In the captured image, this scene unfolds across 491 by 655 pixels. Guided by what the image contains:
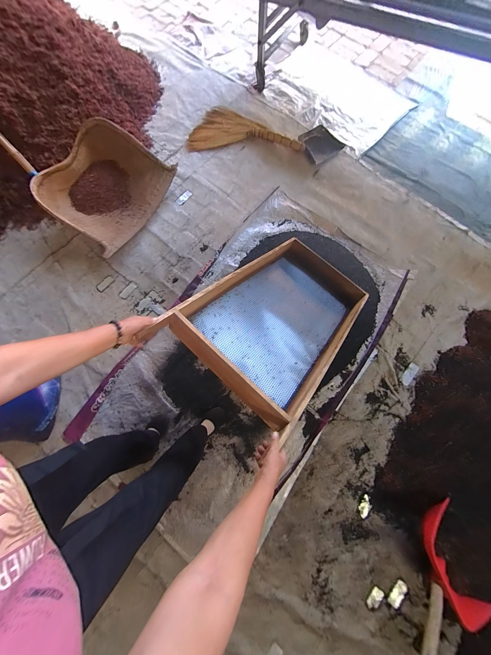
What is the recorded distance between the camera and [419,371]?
1.116 m

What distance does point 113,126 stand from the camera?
46.79 inches

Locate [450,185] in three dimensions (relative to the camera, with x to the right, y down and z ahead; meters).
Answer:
(1.256, -0.867, 1.319)

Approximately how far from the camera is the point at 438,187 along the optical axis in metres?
1.334

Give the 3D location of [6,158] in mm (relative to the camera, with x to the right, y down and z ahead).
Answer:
(-1280, -901, 1151)

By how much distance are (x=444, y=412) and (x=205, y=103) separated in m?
2.345

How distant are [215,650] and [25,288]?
161.8cm

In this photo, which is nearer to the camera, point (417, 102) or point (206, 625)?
point (206, 625)

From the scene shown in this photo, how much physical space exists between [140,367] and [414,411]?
1.395 meters

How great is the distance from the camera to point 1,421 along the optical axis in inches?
33.18

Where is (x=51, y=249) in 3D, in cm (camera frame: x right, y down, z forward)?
(-112.3, -45.1, 124.7)

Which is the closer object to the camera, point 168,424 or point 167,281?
point 168,424

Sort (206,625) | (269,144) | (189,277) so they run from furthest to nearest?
(269,144)
(189,277)
(206,625)

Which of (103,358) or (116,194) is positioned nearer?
(103,358)

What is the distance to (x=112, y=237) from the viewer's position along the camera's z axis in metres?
1.218

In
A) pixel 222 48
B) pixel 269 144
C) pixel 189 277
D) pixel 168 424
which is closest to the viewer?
pixel 168 424

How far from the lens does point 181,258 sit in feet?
4.172

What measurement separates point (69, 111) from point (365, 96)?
1873 mm

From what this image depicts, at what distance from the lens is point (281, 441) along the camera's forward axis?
1.849ft

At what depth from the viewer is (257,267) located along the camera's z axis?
969 mm

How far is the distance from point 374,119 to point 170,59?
1.468 metres

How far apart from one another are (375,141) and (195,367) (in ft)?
5.961

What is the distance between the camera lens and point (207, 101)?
4.886 feet
